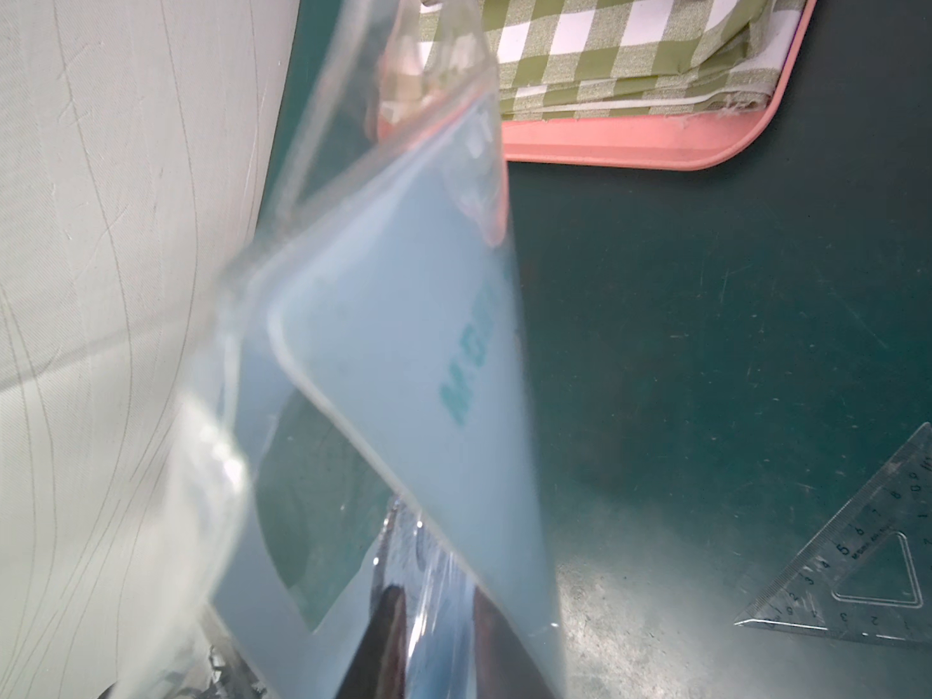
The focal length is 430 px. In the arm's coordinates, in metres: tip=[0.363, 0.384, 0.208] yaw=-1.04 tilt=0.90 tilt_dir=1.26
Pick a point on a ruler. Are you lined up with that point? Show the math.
Ruler: pixel (899, 513)
Spot straight below the gripper: (654, 510)
Error right in the picture ≈ 0.095 m
Error up in the picture ≈ 0.007 m
Picture right, in the arm's axes = (cos(yaw), sin(yaw)) = (cos(-1.04), sin(-1.04)) = (0.506, -0.862)
Picture up, in the arm's axes = (-sin(yaw), cos(yaw)) = (0.862, 0.506)
Move = error right * picture right + error up * picture up = 0.095 * (0.506, -0.862) + 0.007 * (0.862, 0.506) = (0.054, -0.078) m
Target = tip + move = (0.363, 0.384) + (0.054, -0.078) = (0.417, 0.306) m
Length of the move = sqrt(0.054^2 + (-0.078)^2) = 0.095 m
Lined up (within 0.02 m)? 0.095 >= 0.02, so no
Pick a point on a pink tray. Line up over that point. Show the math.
Pink tray: pixel (687, 142)
Spot straight below the gripper: (654, 510)
Error right in the picture ≈ 0.033 m
Error up in the picture ≈ 0.188 m
Picture right, in the arm's axes = (cos(yaw), sin(yaw)) = (cos(-1.04), sin(-1.04)) = (0.506, -0.862)
Picture up, in the arm's axes = (-sin(yaw), cos(yaw)) = (0.862, 0.506)
Move = error right * picture right + error up * picture up = 0.033 * (0.506, -0.862) + 0.188 * (0.862, 0.506) = (0.179, 0.067) m
Target = tip + move = (0.363, 0.384) + (0.179, 0.067) = (0.542, 0.451) m
Length of the move = sqrt(0.179^2 + 0.067^2) = 0.191 m
Lined up before the move (within 0.02 m)? 0.191 >= 0.02, so no
